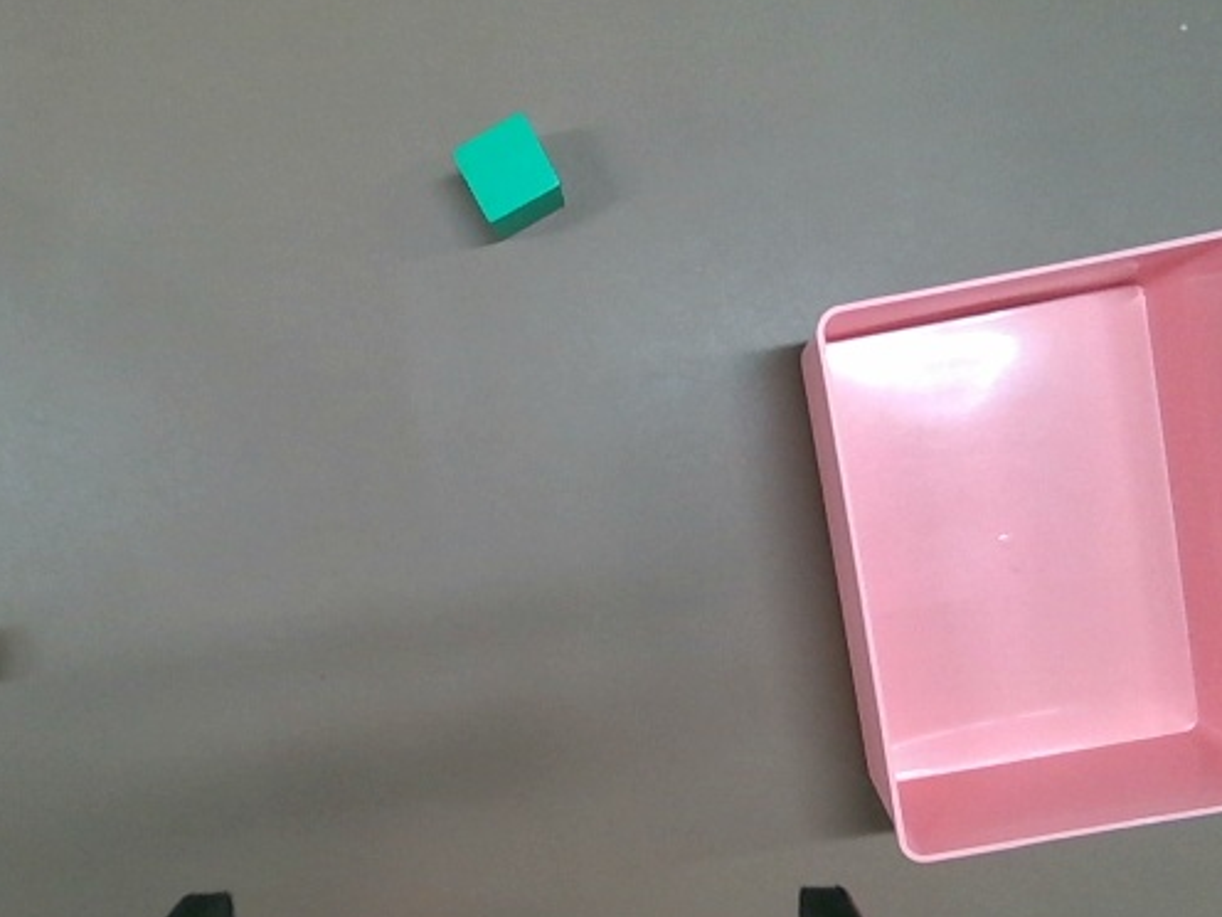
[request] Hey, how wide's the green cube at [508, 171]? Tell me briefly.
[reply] 1.9 inches wide.
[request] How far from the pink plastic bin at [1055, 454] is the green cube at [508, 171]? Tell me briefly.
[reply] It's about 15.4 inches.
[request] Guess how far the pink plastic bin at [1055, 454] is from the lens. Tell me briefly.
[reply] Close to 24.3 inches.
